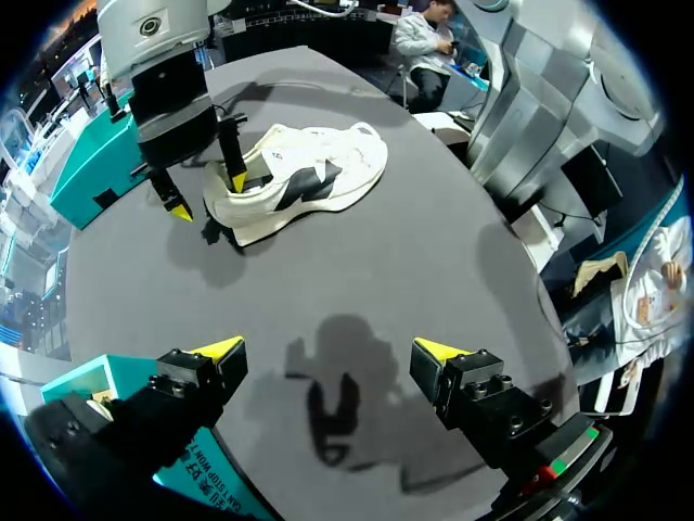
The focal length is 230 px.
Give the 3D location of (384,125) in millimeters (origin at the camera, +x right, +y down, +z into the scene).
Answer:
(102, -297, 443)

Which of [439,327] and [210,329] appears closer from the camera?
[210,329]

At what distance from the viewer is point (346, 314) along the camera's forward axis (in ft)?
0.95

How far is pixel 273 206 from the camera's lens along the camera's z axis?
275 mm

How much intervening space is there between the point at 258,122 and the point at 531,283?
0.66 metres

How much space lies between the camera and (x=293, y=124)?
426 millimetres

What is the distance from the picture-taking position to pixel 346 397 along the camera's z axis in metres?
0.25

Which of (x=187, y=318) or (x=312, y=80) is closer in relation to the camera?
(x=187, y=318)

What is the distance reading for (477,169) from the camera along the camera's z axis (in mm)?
647

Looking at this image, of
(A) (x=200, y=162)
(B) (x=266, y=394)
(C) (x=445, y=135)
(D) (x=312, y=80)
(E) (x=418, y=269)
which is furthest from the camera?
(C) (x=445, y=135)

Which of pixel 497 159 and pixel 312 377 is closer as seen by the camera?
pixel 312 377

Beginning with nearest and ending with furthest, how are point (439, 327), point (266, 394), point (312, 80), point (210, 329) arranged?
point (266, 394) < point (210, 329) < point (439, 327) < point (312, 80)

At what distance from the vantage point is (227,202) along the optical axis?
0.792ft

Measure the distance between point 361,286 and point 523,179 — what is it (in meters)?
0.70

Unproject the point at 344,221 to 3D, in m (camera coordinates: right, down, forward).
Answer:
(0.009, -0.054, 0.339)

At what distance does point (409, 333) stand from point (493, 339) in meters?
0.15

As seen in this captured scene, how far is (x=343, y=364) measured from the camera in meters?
0.26

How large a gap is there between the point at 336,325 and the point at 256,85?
2.250 ft

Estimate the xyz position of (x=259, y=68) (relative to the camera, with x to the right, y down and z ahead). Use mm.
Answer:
(-277, -669, 567)

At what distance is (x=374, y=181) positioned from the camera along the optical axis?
0.35m

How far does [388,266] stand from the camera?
317 millimetres

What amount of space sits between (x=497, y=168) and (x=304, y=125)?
0.61m

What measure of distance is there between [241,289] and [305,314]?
94 mm
